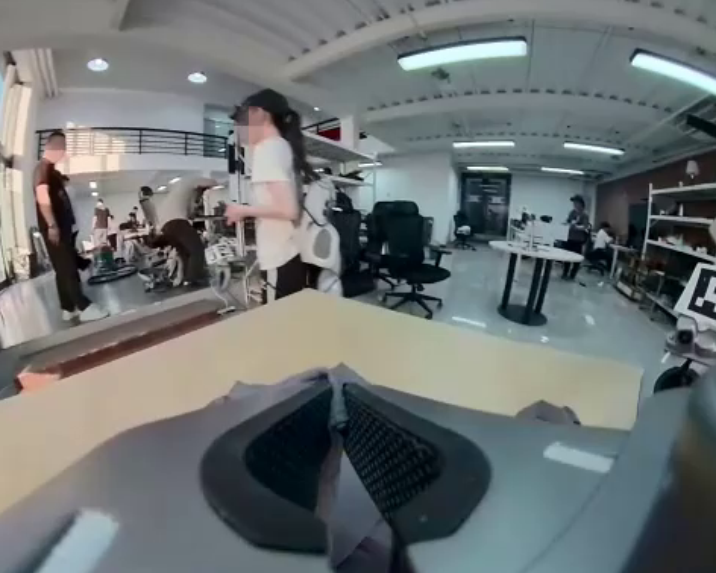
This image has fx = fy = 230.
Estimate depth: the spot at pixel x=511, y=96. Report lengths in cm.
240.5 cm.
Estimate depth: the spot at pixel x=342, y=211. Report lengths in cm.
199.9 cm.
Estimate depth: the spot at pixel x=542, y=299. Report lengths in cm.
228.6 cm.
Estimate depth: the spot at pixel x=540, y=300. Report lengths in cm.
229.9 cm.
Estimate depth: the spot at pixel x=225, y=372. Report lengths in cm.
36.5 cm.
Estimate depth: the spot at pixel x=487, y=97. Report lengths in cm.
257.7 cm.
